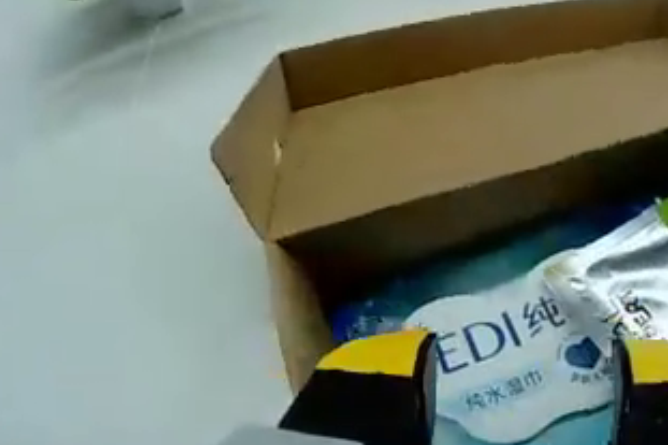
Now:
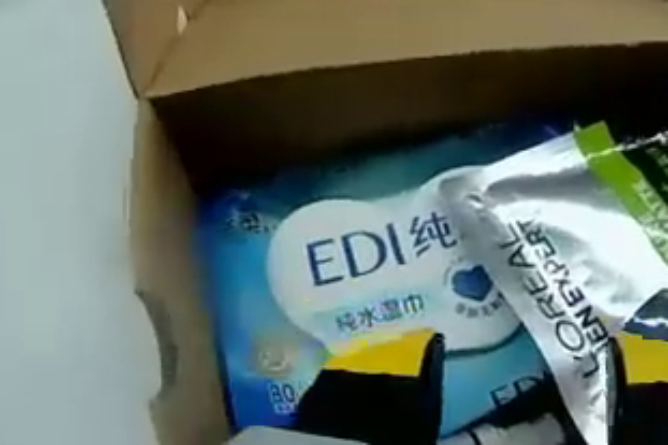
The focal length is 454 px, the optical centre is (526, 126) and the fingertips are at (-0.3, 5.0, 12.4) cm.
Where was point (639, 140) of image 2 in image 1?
out of view
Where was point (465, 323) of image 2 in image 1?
[580, 388]
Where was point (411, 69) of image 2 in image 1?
[507, 181]
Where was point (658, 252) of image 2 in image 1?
out of view
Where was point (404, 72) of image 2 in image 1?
[501, 184]
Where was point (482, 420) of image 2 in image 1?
out of view
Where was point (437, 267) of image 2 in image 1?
[550, 344]
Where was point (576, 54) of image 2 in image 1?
[651, 139]
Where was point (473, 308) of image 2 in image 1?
[586, 375]
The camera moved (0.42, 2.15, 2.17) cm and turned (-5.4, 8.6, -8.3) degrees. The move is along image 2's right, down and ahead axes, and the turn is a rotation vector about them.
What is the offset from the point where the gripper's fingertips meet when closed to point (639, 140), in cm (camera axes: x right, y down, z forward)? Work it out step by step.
Match in image 1: out of view, so can't triangulate
Estimated depth ≈ 20.1 cm
Right of the camera = (x - centre x) × depth / focal length = (639 - 526) × 20.1 / 454 = 5.0 cm
Down from the camera = (y - centre y) × depth / focal length = (140 - 126) × 20.1 / 454 = 0.6 cm
Offset = (right, down, depth) - fingertips = (5.0, 0.6, 20.1) - (-0.3, 5.0, 12.4) = (5.3, -4.4, 7.7) cm
Would the fingertips close on that exact spot? no
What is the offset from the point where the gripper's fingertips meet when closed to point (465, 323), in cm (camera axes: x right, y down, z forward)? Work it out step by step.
Match in image 1: (580, 388)
Lens distortion: too large to triangulate
Estimated depth ≈ 15.0 cm
Right of the camera ≈ -2.2 cm
Down from the camera ≈ 7.0 cm
Offset = (right, down, depth) - fingertips = (-2.2, 7.0, 15.0) - (-0.3, 5.0, 12.4) = (-1.9, 2.0, 2.6) cm
Would the fingertips close on that exact spot? no
